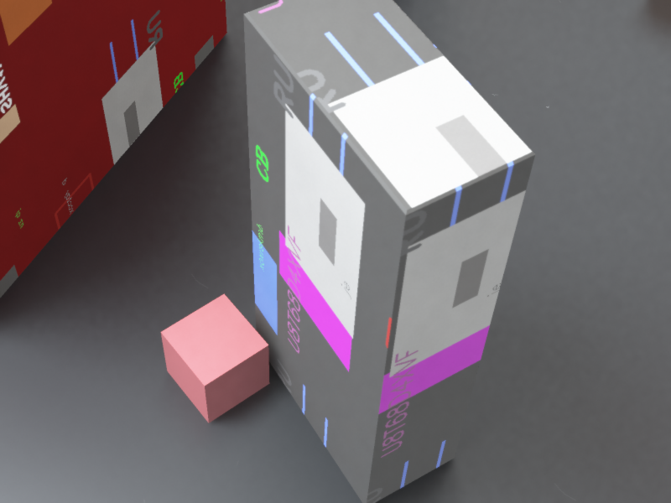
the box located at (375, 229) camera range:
12.0 in
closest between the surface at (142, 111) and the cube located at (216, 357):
The cube located at (216, 357)
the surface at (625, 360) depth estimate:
18.6 in
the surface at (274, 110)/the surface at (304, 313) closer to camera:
The surface at (274, 110)
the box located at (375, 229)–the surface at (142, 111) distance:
9.8 in
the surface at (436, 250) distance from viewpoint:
12.1 in
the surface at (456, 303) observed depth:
13.3 in
